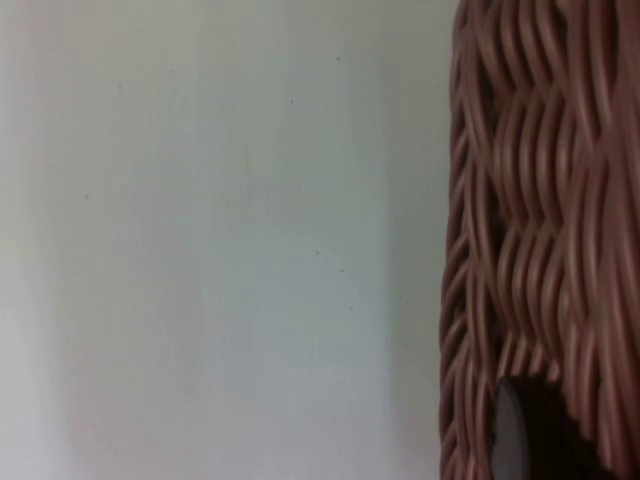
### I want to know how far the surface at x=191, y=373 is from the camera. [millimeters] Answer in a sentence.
From the lens, the surface at x=191, y=373 is about 257 mm away.

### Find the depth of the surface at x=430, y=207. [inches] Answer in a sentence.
The surface at x=430, y=207 appears at a camera distance of 11.9 in.

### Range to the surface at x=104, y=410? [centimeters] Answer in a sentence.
From where the picture was taken, the surface at x=104, y=410 is about 24.2 cm away.

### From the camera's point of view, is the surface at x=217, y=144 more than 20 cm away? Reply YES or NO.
YES

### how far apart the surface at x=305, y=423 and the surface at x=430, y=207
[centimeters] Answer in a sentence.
Measured point to point, the surface at x=305, y=423 and the surface at x=430, y=207 are 12.0 cm apart.

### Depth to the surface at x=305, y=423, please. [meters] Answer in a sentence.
From the lens, the surface at x=305, y=423 is about 0.284 m away.

